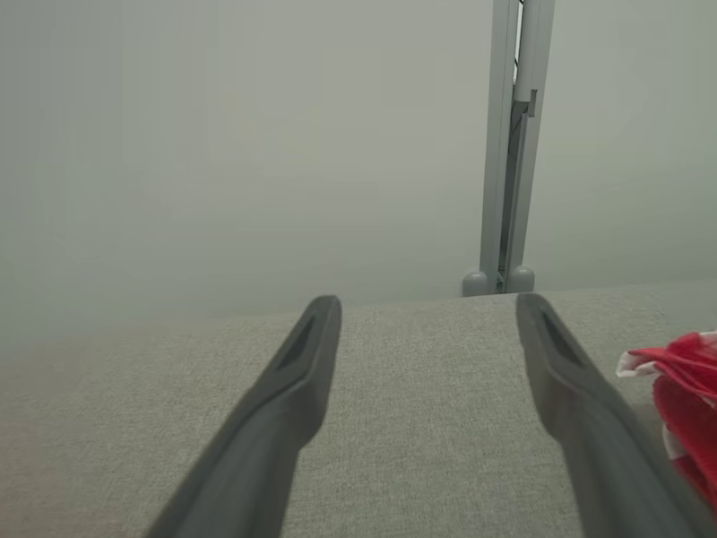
<question>What's the z-distance of the spot at (312, 527) from the camera?</question>
<answer>20.4 centimetres</answer>
<question>which one closer to camera, the spot at (104, 394) or the grey post located at (513, 112)?</question>
<answer>the spot at (104, 394)</answer>
<question>How much farther from the viewer is the spot at (351, 254) than the spot at (496, 468)?</question>
<answer>44.5 centimetres</answer>
<question>Camera-to-spot at (154, 154) range?</question>
<answer>60.8 centimetres</answer>
<question>How far is the spot at (240, 174) from the grey post located at (513, 112)?</question>
<answer>37.0 centimetres</answer>
<question>depth of the spot at (101, 77)</question>
<answer>56.7 centimetres</answer>
<question>Range to the spot at (240, 174)?</question>
<answer>61.4 centimetres</answer>
